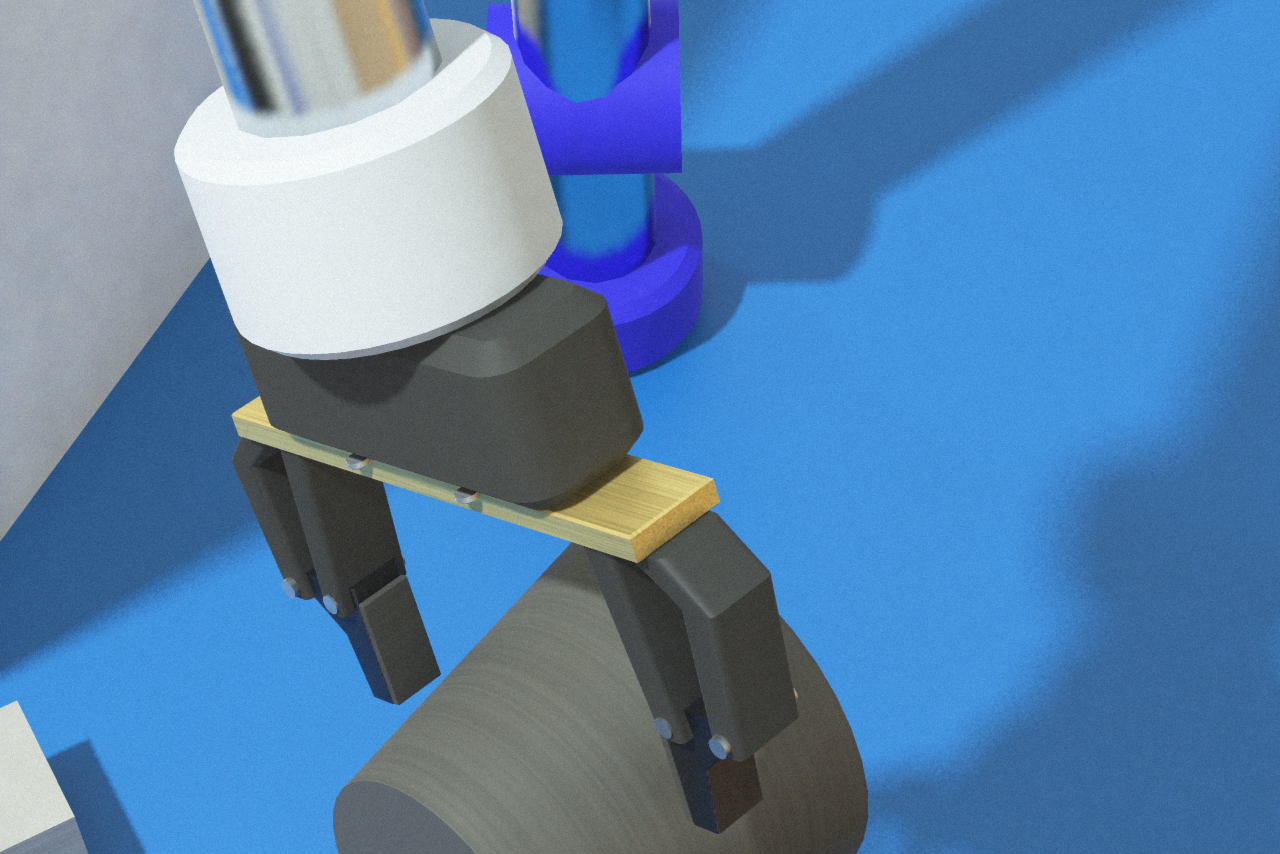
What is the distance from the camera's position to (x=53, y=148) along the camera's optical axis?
0.927m

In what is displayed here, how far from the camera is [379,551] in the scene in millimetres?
676

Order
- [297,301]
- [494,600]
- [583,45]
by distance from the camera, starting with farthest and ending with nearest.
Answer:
[494,600] > [583,45] > [297,301]

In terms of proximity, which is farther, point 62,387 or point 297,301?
point 62,387

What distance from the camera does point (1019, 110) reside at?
1079mm

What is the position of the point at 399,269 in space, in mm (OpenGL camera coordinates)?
(-43, 28, -569)

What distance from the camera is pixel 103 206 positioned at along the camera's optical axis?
3.181 feet

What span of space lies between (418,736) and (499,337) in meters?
0.104

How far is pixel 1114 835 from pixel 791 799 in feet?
1.000

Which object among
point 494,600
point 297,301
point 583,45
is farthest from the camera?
point 494,600

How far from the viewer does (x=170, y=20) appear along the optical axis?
0.963 metres

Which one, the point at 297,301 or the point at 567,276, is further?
the point at 567,276

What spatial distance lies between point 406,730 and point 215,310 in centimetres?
41.8

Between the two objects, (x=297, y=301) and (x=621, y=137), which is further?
(x=621, y=137)

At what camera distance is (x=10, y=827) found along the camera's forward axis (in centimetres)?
89.3

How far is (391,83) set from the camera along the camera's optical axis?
22.43 inches

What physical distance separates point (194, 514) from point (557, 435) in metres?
0.435

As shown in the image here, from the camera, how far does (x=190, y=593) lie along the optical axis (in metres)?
0.979

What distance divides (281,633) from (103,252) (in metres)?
0.130

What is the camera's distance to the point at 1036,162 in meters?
1.067

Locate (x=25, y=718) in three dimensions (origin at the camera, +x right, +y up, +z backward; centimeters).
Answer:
(-17.6, -8.4, -91.3)

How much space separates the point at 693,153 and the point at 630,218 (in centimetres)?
9.9

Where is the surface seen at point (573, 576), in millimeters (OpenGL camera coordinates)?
(-14, -31, -660)
